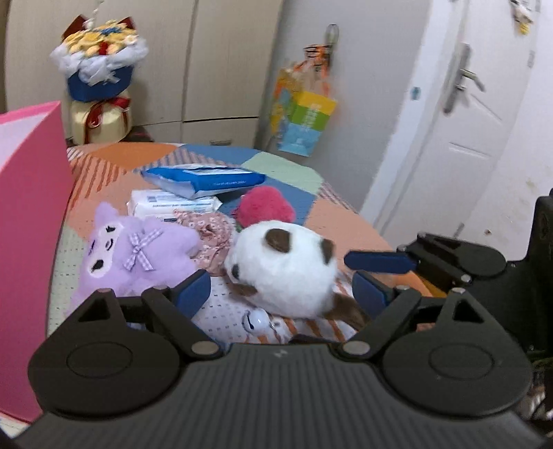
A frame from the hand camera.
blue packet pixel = x=204, y=178
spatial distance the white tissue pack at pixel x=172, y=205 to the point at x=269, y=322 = 5.1 in.
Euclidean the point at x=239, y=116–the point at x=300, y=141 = 16.8 in.
